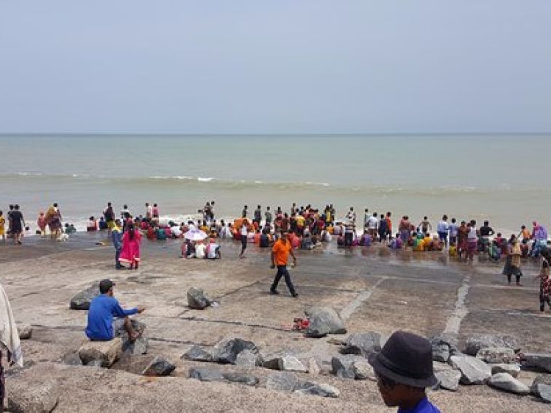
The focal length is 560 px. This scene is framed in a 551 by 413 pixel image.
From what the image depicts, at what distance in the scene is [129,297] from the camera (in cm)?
1236

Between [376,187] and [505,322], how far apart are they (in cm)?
4046

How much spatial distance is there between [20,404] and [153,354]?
10.3 ft

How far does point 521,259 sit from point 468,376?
13.8m

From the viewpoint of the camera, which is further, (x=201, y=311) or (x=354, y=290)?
(x=354, y=290)

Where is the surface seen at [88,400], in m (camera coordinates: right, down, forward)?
(-1.87, 1.94, 5.57)

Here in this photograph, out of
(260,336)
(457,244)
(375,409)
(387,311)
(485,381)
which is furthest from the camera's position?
(457,244)

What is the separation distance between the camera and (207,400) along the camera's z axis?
221 inches

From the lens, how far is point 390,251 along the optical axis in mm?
20590

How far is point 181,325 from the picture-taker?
10.0 m

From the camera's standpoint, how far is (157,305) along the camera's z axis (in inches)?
457

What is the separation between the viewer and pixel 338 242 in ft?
70.8

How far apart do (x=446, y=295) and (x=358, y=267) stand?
12.8ft

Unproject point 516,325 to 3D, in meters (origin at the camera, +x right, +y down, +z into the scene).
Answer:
(4.79, 2.37, 11.17)

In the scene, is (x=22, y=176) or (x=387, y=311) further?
(x=22, y=176)

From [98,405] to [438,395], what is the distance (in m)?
3.61

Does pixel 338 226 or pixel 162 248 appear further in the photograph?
pixel 338 226

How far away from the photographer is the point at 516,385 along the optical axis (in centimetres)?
664

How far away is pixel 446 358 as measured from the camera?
313 inches

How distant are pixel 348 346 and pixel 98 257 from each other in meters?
11.4

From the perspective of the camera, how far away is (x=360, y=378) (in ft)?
22.8

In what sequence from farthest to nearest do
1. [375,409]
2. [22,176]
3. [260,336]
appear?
[22,176] > [260,336] > [375,409]

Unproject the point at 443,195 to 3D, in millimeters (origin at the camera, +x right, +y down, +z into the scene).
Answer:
(13453, -850, 44886)
